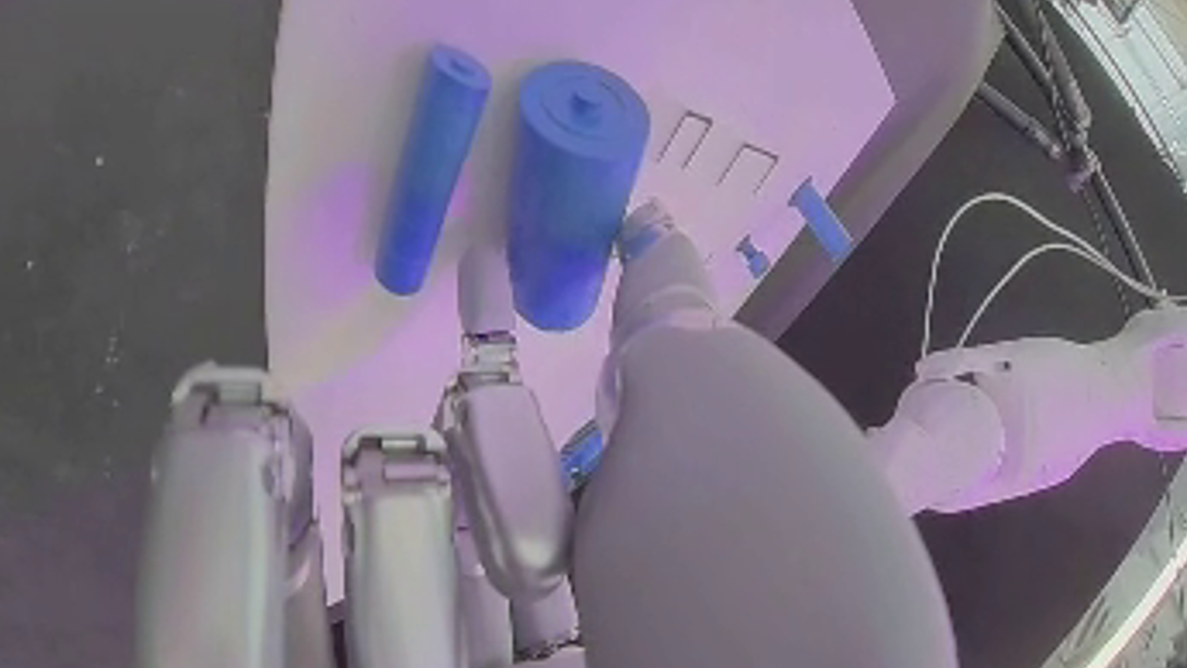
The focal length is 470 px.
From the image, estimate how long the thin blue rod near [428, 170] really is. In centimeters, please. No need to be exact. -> Somewhere around 5 cm.
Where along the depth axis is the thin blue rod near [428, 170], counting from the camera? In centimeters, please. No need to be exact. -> Roughly 9 cm.
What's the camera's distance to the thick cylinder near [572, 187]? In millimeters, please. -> Looks like 107 mm.
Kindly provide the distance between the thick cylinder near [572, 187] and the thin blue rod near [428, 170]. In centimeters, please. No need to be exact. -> I get 3 cm.
